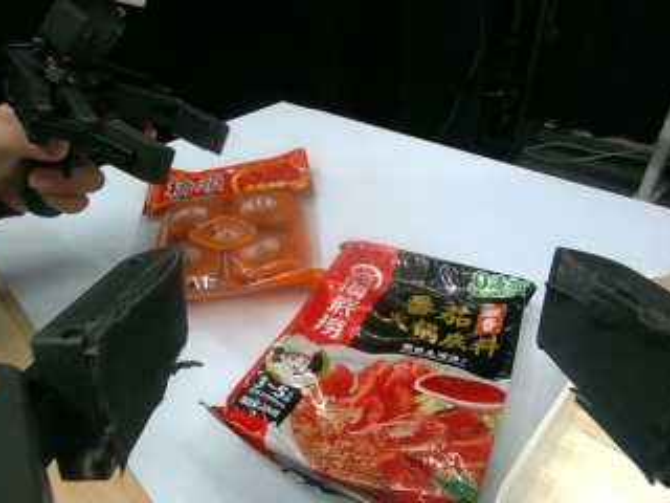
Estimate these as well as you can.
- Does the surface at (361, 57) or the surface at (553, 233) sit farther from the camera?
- I'd go with the surface at (361, 57).
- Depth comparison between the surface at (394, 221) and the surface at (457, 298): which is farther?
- the surface at (394, 221)
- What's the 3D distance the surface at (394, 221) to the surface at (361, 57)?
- Close to 133.2 cm.
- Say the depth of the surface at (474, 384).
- 26.5 cm or so.
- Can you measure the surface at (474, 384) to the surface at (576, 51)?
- approx 216.6 cm
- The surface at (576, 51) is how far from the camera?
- Maybe 197.3 cm.
